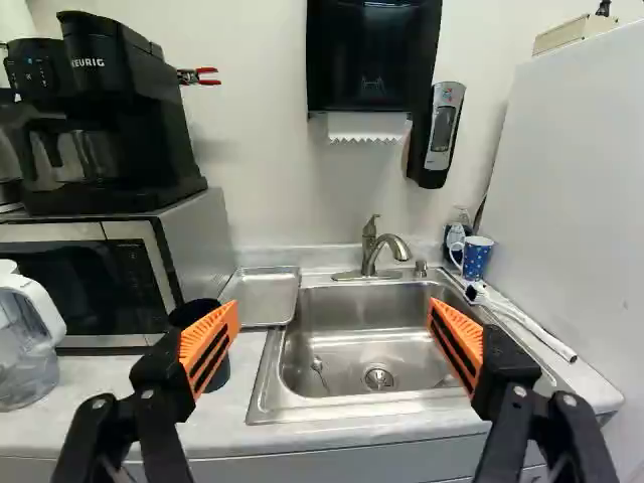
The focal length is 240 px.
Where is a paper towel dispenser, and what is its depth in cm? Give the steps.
Location: (369, 49)
Endpoints: (307, 55), (435, 55)
Size in the image = 435 - 307 = 128 px
Real size: about 28.6 cm
Distance = focal length * real size / size in the image = 240 * 28.6 / 128 = 53.6 cm
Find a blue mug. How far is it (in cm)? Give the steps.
Location: (477, 247)
Endpoints: (463, 276), (473, 236)
Size in the image = sqrt((473 - 463)^2 + (276 - 236)^2) = 41 px
Real size: about 14.4 cm
Distance = focal length * real size / size in the image = 240 * 14.4 / 41 = 84.3 cm
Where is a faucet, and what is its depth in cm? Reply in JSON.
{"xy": [372, 246], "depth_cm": 78.2}
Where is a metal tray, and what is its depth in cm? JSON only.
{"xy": [265, 291], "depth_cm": 79.2}
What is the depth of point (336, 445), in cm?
40.9
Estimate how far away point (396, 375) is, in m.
0.746
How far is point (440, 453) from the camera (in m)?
0.447
